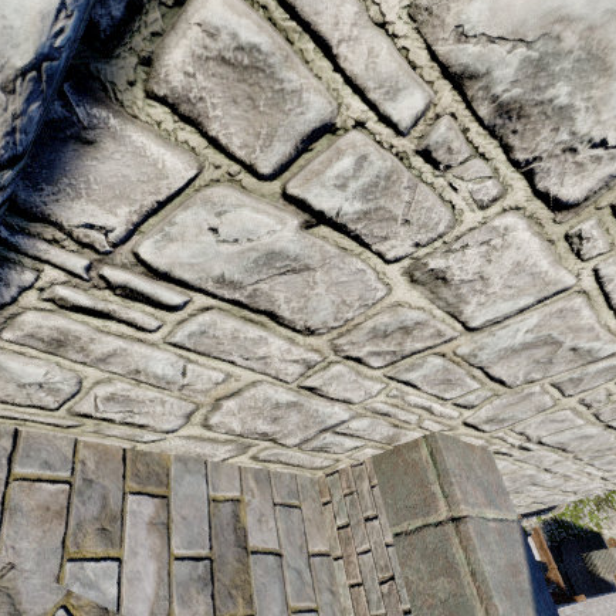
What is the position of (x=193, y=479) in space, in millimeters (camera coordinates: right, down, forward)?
(-693, 1026, 2637)

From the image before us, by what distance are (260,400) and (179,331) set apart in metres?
0.75

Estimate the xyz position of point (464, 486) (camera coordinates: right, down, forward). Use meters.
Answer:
(0.98, 1.14, 2.97)

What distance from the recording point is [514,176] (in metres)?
1.34

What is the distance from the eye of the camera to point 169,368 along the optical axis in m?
1.83

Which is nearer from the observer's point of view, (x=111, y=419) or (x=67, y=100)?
(x=67, y=100)

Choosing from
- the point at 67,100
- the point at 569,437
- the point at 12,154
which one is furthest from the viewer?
the point at 569,437

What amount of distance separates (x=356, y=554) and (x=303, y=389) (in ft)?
5.32

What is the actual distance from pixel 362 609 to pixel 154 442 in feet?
5.93

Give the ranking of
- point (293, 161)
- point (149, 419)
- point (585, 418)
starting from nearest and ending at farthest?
point (293, 161) < point (149, 419) < point (585, 418)

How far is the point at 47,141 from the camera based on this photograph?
967 mm

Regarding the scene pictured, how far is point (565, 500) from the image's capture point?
21.1ft

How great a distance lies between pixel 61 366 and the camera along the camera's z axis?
1.68 metres

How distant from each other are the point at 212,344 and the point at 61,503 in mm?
1134

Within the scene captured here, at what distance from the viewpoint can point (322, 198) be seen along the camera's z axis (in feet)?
4.14

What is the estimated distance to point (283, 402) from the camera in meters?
2.30

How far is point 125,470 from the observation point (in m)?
2.35

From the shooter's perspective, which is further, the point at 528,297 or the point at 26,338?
the point at 528,297

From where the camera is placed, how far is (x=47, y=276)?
1.29 meters

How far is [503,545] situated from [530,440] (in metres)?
0.97

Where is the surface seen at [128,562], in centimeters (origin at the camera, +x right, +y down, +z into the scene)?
(-88, 124, 211)

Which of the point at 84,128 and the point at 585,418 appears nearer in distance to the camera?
the point at 84,128

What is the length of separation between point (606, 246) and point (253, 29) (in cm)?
145
